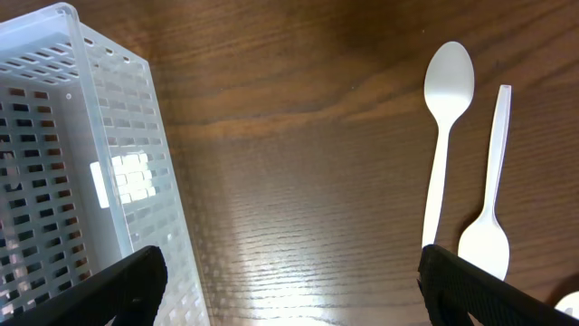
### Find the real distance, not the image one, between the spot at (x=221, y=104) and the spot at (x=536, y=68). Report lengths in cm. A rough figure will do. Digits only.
25

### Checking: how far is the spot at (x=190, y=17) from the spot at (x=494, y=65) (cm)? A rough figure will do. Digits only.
26

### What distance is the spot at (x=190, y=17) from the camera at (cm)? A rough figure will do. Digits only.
26

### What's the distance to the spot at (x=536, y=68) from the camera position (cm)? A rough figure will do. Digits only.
22

